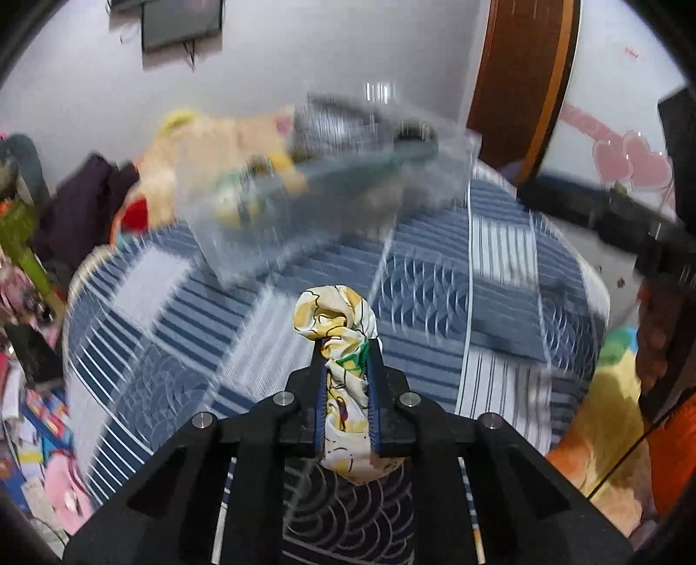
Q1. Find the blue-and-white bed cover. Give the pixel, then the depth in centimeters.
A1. (435, 278), 19.8cm

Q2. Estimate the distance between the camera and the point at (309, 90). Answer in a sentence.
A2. The camera is 122.1cm from the point at (309, 90).

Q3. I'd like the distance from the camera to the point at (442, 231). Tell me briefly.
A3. About 23.1cm.

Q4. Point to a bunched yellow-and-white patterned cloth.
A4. (332, 317)

